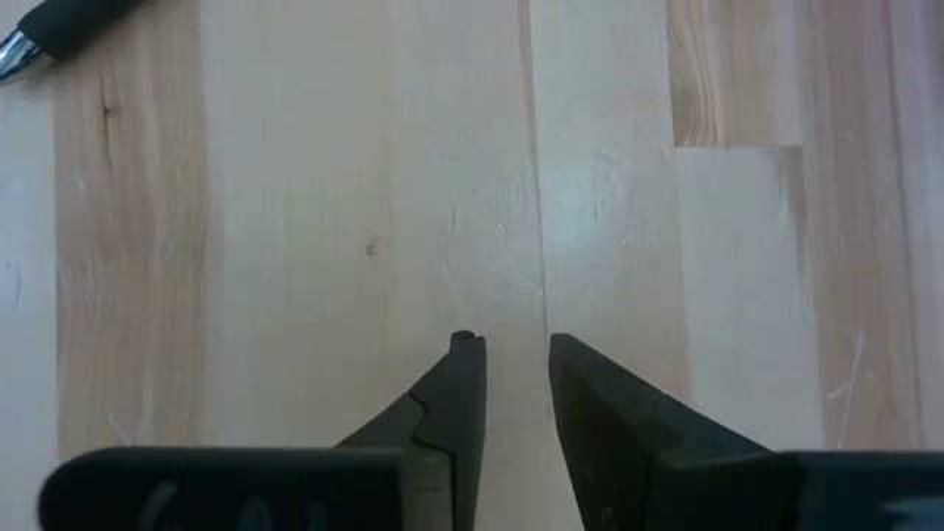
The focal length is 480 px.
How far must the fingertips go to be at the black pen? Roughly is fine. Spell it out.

six inches

